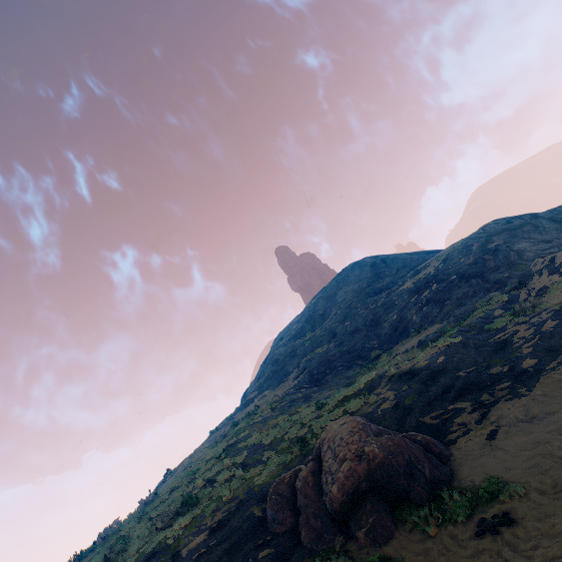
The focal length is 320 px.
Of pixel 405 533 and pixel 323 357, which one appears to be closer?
pixel 405 533

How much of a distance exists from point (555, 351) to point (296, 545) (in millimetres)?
11284

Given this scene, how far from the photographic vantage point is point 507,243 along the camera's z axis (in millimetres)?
25822

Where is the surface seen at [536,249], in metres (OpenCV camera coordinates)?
(18.63, -2.23, 22.67)

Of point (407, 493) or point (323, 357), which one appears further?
point (323, 357)

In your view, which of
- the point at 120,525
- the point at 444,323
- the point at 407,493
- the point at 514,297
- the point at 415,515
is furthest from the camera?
the point at 444,323

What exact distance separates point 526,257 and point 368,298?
659 inches

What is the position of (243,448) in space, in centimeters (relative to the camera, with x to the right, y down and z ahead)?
(-210, 958, 1785)

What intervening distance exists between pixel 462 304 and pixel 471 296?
3.19ft

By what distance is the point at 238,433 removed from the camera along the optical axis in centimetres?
2087

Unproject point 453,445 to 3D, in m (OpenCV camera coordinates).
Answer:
(5.30, 5.07, 9.40)

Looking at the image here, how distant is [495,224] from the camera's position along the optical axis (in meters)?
31.2

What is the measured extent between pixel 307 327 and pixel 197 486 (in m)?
29.7

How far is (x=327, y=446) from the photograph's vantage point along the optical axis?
33.7 feet

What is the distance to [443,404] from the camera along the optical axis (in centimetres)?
1159

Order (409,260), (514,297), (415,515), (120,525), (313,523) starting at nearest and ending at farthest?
(415,515) < (313,523) < (120,525) < (514,297) < (409,260)

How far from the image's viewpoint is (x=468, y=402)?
1100 centimetres

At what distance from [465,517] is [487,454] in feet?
7.37

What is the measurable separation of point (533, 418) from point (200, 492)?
46.5 ft

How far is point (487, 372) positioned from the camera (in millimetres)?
12130

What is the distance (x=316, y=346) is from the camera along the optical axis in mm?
34939

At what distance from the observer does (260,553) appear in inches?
357

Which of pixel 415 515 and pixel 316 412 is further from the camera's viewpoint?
pixel 316 412
